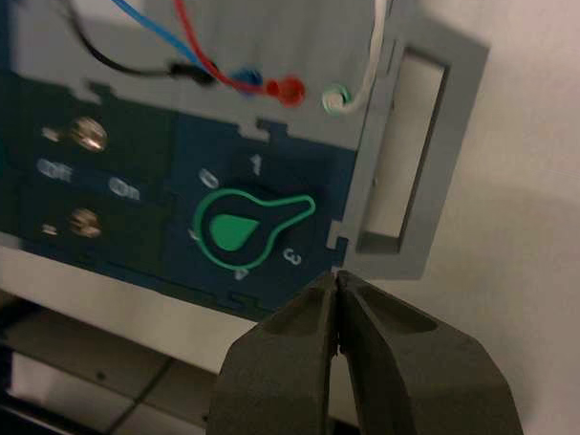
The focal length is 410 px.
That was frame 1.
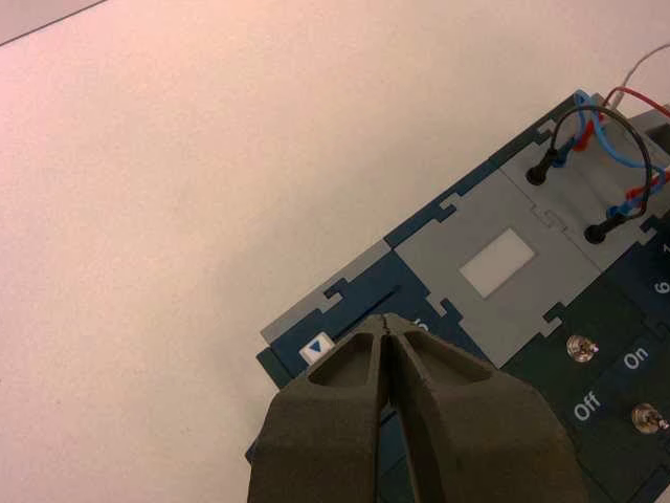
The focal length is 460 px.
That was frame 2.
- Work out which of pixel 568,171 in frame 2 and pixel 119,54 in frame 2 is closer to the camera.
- pixel 568,171 in frame 2
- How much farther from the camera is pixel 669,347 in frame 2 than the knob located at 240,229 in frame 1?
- 71 mm
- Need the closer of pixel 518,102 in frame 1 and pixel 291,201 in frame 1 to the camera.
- pixel 291,201 in frame 1
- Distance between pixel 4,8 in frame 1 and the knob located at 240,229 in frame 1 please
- 182 mm
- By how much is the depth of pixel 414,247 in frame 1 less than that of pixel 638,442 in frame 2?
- 53 mm
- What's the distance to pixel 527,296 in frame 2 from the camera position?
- 288 mm
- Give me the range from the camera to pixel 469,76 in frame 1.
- 179 mm
